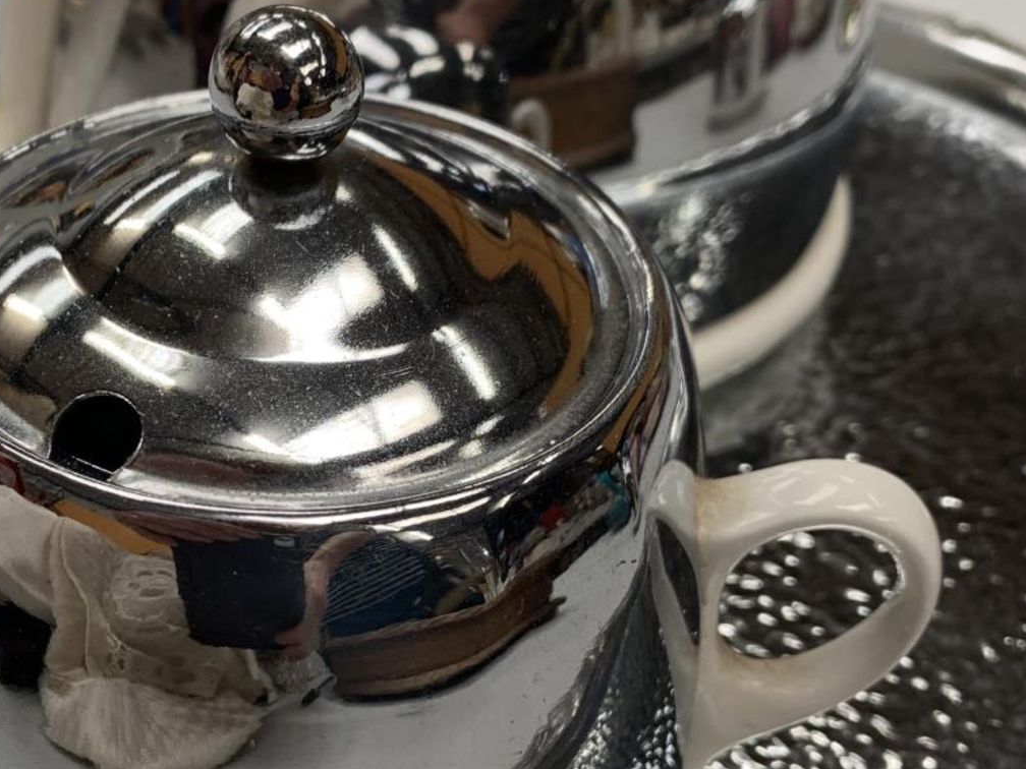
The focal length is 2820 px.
If I'm looking through this camera, how far away is the chrome ball finial, in millimetres?
Answer: About 335 mm
If I'm looking through this camera, how far away is the surface at 778,370, in millimetres?
Answer: About 496 mm
If I'm looking through this camera, how far away is the surface at 107,349, in millimetres?
Answer: About 333 mm
If I'm looking through this camera, how far away is the surface at 172,271, in millimetres?
Answer: About 338 mm
